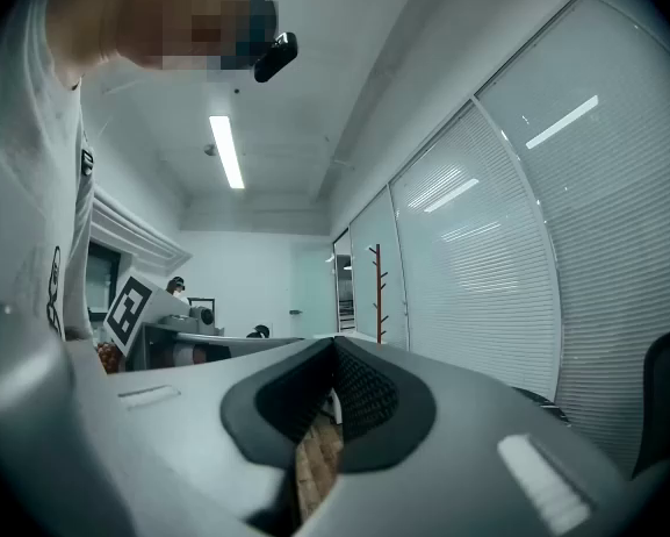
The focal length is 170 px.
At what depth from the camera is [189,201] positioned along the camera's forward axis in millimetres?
3051

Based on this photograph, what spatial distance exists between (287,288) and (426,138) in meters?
3.205

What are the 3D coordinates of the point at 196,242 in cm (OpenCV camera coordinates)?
(-281.7, -48.7, 302.1)

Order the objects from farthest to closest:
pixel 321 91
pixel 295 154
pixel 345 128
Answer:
pixel 295 154 → pixel 345 128 → pixel 321 91

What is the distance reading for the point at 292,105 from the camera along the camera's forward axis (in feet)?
5.447

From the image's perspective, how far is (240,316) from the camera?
3077 mm

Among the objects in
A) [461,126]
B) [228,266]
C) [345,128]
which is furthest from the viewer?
[228,266]

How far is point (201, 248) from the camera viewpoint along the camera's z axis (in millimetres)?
3038

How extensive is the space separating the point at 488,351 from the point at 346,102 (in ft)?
9.329

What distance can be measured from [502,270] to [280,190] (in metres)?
3.842

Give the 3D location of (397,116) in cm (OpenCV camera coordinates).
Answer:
(68.6, -164.6, 145.5)

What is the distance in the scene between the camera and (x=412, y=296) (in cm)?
148.1

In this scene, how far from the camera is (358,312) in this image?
256.6 cm

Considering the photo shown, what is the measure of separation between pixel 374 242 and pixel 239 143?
2.520 m

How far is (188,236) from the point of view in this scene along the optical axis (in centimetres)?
297.9

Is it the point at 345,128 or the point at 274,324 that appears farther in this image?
the point at 274,324

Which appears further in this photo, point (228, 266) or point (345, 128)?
point (228, 266)

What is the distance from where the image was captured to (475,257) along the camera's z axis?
3.037ft

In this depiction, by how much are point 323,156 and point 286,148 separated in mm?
625

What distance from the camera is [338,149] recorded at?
2.545 metres

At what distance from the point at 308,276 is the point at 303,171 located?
2.056 meters

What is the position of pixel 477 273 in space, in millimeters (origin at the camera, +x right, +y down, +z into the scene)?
(887, 47, 912)

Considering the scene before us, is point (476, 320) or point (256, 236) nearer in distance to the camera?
point (476, 320)
